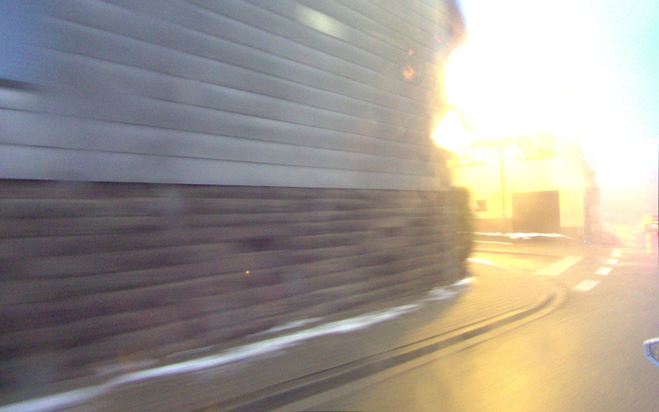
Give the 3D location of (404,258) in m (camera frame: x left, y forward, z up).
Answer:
(-1.29, 6.04, -0.85)

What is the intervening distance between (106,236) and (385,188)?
13.1ft

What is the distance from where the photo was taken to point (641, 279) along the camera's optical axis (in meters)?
7.72

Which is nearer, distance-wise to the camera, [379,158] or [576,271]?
[379,158]

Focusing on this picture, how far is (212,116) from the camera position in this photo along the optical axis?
12.5 ft

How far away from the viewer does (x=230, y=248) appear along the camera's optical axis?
3.95 meters

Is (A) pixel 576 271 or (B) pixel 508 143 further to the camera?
(B) pixel 508 143

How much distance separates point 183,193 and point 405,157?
388cm

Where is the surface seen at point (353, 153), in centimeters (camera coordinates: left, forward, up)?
(-33, 525, 82)

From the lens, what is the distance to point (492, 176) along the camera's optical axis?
21.5 meters

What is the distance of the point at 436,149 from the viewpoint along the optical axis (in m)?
6.75

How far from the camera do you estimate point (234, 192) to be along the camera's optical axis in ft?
13.0

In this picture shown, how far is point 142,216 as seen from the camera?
334cm

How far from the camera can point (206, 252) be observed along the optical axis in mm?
3720

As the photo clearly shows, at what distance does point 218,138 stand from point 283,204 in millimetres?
1126

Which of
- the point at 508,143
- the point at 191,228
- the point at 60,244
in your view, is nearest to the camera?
the point at 60,244

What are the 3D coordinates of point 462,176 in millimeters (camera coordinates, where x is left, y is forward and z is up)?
(-8649, 22361, 2026)

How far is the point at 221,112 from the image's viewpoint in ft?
12.7

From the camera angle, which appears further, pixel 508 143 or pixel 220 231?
pixel 508 143

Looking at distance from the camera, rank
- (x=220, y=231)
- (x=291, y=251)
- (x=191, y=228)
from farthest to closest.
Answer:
(x=291, y=251), (x=220, y=231), (x=191, y=228)

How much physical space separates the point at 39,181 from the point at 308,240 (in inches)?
113

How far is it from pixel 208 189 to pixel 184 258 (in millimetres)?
763

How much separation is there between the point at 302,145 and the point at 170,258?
7.02 ft
